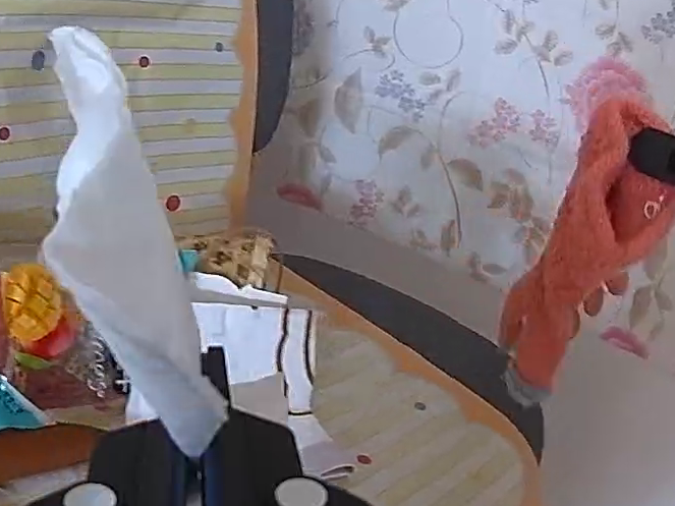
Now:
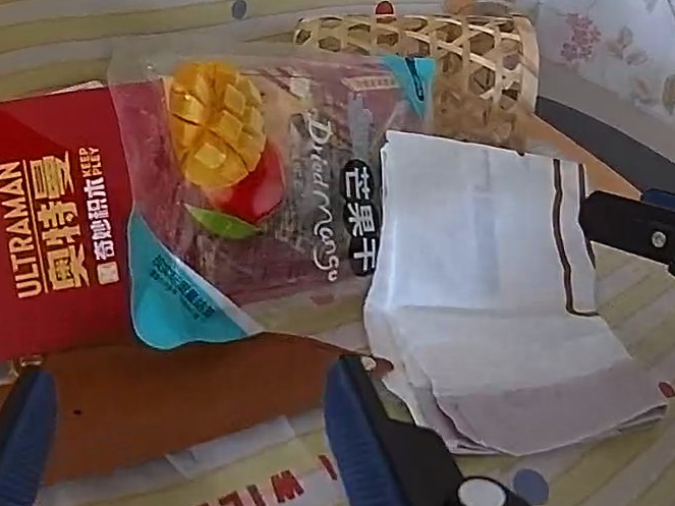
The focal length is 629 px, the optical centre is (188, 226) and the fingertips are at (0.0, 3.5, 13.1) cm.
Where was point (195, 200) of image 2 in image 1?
[15, 346]
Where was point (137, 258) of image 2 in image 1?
out of view
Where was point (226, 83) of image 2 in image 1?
[39, 278]
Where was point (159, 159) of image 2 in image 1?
out of view
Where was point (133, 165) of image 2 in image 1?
out of view
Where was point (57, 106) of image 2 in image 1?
out of view
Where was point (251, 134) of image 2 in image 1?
[52, 309]
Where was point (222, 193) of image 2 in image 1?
[30, 344]
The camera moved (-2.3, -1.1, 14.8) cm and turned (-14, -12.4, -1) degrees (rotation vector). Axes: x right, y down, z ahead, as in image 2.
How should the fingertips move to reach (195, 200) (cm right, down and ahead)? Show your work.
Match in image 1: (15, 346)
Lens distortion: too large to triangulate
Depth by eye ≈ 19.4 cm
Right of the camera = (x − centre x) × depth / focal length = (195 − 188) × 19.4 / 629 = 0.2 cm
Down from the camera = (y − centre y) × depth / focal length = (200 − 226) × 19.4 / 629 = -0.8 cm
From the fingertips = (right, down, depth) − fingertips = (0.2, -0.8, 19.4) − (0.0, 3.5, 13.1) = (0.2, -4.3, 6.3) cm
Would closing now pinch that exact spot? no
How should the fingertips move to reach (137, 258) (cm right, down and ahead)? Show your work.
Match in image 1: out of view, so can't triangulate
Depth by eye ≈ 18.8 cm
Right of the camera = (x − centre x) × depth / focal length = (137 − 188) × 18.8 / 629 = -1.5 cm
Down from the camera = (y − centre y) × depth / focal length = (258 − 226) × 18.8 / 629 = 1.0 cm
From the fingertips = (right, down, depth) − fingertips = (-1.5, 1.0, 18.8) − (0.0, 3.5, 13.1) = (-1.5, -2.5, 5.7) cm
Would closing now pinch that exact spot? no
